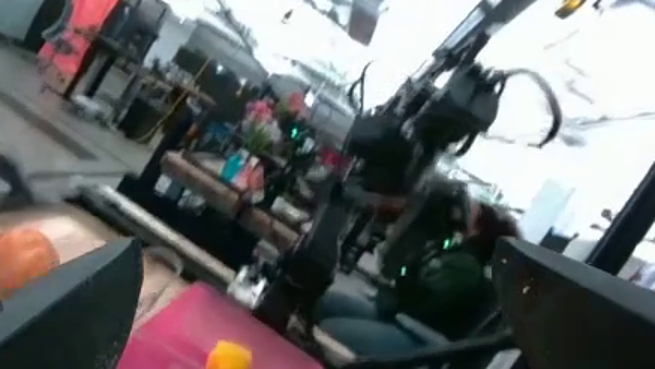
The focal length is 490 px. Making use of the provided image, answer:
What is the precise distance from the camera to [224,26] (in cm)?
512.5

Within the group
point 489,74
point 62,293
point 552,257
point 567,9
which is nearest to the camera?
point 62,293

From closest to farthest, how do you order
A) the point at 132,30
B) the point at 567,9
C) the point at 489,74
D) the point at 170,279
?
the point at 489,74 → the point at 170,279 → the point at 567,9 → the point at 132,30

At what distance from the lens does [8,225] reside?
0.544 metres

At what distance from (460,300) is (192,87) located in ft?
13.016

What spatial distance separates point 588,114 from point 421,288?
11.283ft

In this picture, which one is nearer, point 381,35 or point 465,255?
point 465,255

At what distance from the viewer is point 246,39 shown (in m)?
5.152

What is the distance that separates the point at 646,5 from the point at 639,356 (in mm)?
3865

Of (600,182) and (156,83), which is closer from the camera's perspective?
(600,182)

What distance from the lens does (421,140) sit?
530mm

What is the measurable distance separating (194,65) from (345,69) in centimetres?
164.5

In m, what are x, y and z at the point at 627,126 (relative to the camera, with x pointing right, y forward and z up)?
(2.616, 4.508, 0.509)

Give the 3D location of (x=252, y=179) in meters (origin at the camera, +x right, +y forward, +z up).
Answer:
(-0.346, 2.194, 0.024)

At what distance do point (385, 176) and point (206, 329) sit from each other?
0.285 m

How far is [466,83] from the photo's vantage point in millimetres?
497

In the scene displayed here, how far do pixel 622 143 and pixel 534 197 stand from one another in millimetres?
867

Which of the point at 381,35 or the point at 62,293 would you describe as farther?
the point at 381,35

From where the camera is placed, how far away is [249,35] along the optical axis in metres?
5.147

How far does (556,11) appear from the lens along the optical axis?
3515 millimetres

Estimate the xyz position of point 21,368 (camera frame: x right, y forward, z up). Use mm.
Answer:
(-41, 62, -25)

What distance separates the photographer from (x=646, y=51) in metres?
3.593

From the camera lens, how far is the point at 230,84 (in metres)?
5.210
